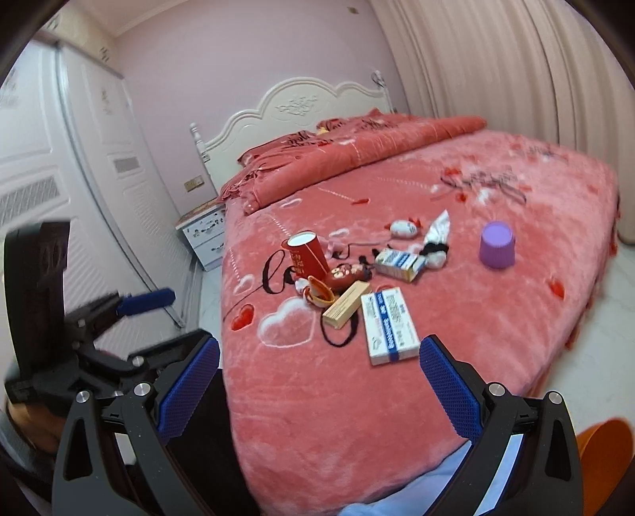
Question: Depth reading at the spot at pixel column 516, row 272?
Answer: 11.5 inches

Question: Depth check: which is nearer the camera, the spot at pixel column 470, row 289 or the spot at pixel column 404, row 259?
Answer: the spot at pixel column 470, row 289

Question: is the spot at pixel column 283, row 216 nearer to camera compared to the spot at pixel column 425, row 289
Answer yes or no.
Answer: no

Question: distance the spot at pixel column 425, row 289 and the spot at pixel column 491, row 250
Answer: 4.9 inches

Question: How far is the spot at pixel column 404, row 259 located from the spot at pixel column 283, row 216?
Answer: 20.2 inches

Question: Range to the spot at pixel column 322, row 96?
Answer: 72.3 inches

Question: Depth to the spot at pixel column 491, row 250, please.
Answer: 11.9 inches

